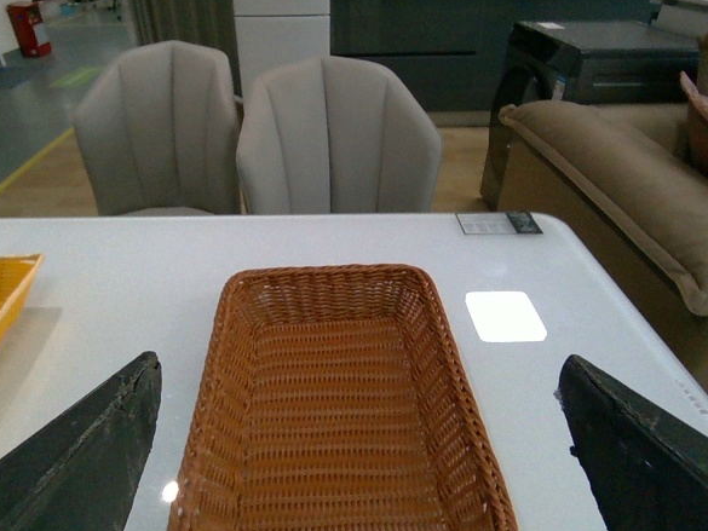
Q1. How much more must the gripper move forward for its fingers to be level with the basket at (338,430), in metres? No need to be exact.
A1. Something like 0.25 metres.

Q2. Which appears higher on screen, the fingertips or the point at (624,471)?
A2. The fingertips are higher in the frame.

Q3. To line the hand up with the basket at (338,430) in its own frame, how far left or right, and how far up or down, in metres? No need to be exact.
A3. Shift 0.01 metres to the right and 0.31 metres down.

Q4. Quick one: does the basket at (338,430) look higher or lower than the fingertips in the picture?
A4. The basket at (338,430) is lower in the picture.

